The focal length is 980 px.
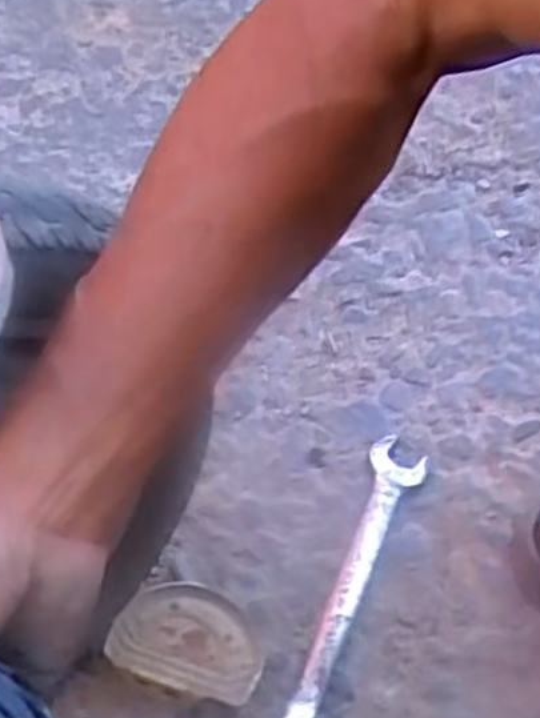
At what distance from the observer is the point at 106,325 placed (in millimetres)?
356

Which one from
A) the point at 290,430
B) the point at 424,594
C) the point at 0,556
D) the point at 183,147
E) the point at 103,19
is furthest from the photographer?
the point at 103,19

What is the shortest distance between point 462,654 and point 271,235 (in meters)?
0.349

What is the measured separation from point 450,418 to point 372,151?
1.191 ft

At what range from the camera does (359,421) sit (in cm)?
70.0

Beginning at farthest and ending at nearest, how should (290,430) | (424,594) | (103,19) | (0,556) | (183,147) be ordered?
(103,19), (290,430), (424,594), (183,147), (0,556)

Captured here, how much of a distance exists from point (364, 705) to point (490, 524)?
0.147m

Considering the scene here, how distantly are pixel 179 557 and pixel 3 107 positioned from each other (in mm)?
486

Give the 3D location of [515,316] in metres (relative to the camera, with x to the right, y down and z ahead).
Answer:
(0.184, -0.032, 0.748)

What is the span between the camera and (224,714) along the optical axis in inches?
23.17

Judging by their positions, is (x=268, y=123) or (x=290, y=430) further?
(x=290, y=430)

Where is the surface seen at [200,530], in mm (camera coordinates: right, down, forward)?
(-46, 115, 655)

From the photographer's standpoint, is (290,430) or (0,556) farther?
(290,430)

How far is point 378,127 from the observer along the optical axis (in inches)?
14.34

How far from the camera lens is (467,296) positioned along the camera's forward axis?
29.96 inches

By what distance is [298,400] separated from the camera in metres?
0.718

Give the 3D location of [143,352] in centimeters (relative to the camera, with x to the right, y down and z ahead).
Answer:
(-4.7, -0.2, 35.8)

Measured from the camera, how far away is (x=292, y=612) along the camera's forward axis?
62.6 centimetres

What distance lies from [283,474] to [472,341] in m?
0.179

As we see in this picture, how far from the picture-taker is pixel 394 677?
0.598m

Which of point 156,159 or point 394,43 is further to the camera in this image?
point 156,159

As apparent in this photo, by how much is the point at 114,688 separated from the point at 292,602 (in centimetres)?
12.3

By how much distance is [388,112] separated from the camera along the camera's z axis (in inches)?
14.25
